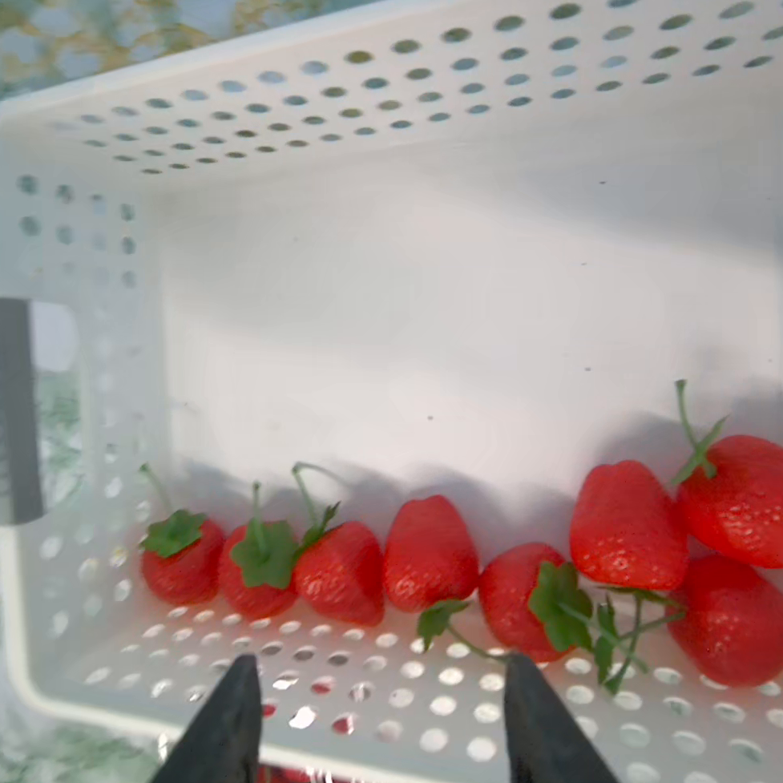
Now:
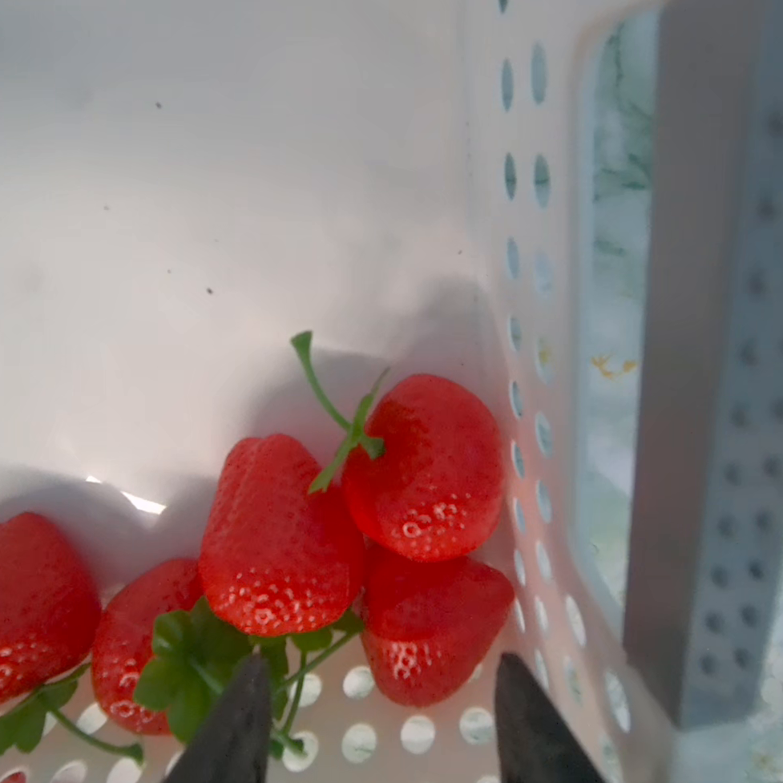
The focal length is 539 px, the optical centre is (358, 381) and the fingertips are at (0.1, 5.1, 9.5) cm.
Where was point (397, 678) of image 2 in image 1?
[716, 655]
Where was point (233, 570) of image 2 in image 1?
[600, 536]
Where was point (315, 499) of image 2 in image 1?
[661, 502]
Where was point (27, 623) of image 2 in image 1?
[445, 556]
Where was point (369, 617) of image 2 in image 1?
[691, 605]
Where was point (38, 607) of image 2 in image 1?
[452, 547]
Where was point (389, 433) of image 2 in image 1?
[720, 465]
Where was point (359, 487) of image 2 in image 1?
[694, 498]
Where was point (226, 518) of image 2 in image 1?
[593, 503]
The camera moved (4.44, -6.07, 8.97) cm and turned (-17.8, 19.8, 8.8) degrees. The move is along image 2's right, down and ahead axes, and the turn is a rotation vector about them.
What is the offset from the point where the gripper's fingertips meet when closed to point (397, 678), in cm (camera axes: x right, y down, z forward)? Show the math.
Same point in image 1: (716, 655)
Lens distortion: small
Corrected for the turn = (716, 655) rotated by (17.8, -19.8, -8.8) degrees = (490, 412)
Parallax in y = 412 - 678 = -266 px
Pixels from centre = 412 - 381 = 31 px
Depth = (focal length × move down - pixels from centre × move ahead) / parallax = (539 × (-6.07) - 31 × 8.97) / (-266) = (-3271.73 - 278.07) / (-266) = -3549.8 / (-266) = 13.3 cm
Right of the camera ≈ 0.9 cm
Down from the camera ≈ 6.9 cm
Offset = (right, down, depth) - fingertips = (0.9, 6.9, 13.3) - (0.1, 5.1, 9.5) = (0.8, 1.8, 3.8) cm
Would the fingertips close on that exact spot? no
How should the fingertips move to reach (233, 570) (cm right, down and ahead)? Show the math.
Same point in image 1: (600, 536)
Lens distortion: small
Corrected for the turn = (600, 536) rotated by (17.8, -19.8, -8.8) degrees = (401, 337)
Parallax in y = 337 - 570 = -233 px
Pixels from centre = 337 - 381 = -44 px
Depth = (focal length × move down - pixels from centre × move ahead) / parallax = (539 × (-6.07) - (-44) × 8.97) / (-233) = (-3271.73 - (-394.68)) / (-233) = -2877.05 / (-233) = 12.3 cm
Right of the camera ≈ -2.9 cm
Down from the camera ≈ 4.1 cm
Offset = (right, down, depth) - fingertips = (-2.9, 4.1, 12.3) - (0.1, 5.1, 9.5) = (-3.0, -1.0, 2.8) cm
Would the fingertips close on that exact spot? no
